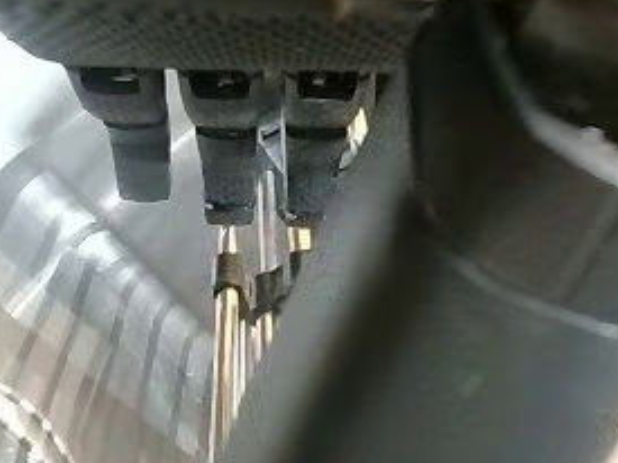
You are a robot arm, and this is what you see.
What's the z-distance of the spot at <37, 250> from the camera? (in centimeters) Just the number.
39.3
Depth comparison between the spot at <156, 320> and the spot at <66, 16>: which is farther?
spot at <156, 320>
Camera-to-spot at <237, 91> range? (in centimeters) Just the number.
13.1
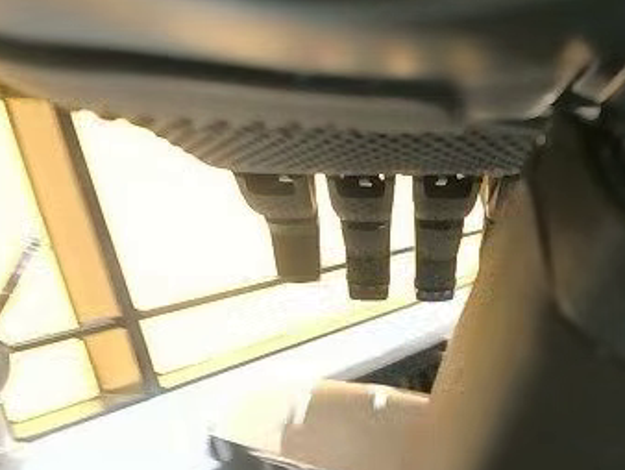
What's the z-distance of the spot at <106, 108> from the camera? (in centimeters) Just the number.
7.2
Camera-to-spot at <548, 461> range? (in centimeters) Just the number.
5.4
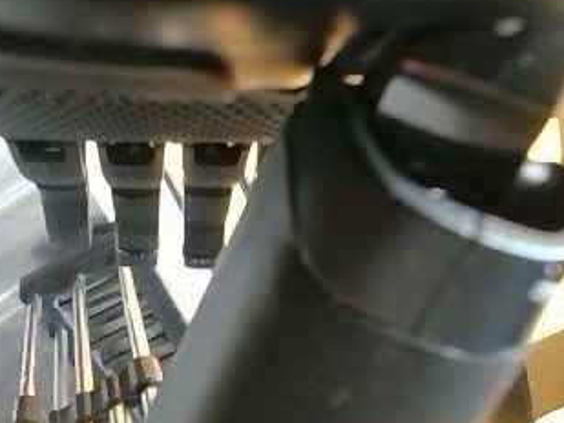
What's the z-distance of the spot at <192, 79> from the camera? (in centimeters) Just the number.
6.5
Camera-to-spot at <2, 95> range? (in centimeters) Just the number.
6.8
